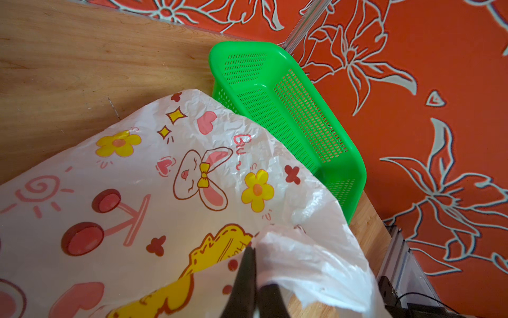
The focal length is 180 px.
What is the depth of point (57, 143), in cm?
21.6
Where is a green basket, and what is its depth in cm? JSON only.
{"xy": [263, 86], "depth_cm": 49.1}
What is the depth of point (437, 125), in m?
0.474
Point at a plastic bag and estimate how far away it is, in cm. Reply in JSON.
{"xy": [129, 215], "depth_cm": 20.8}
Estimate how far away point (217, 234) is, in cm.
20.9
